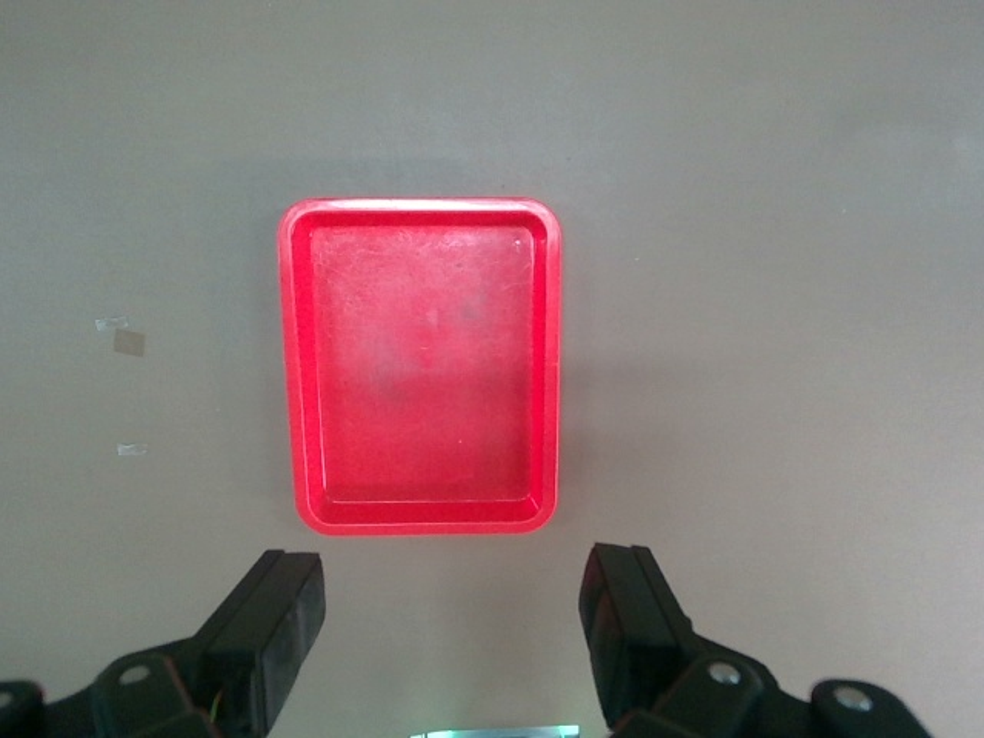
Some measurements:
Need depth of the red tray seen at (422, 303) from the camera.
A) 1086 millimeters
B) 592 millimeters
B) 592 millimeters
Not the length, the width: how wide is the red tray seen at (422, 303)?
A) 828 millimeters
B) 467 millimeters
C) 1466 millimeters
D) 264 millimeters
D) 264 millimeters
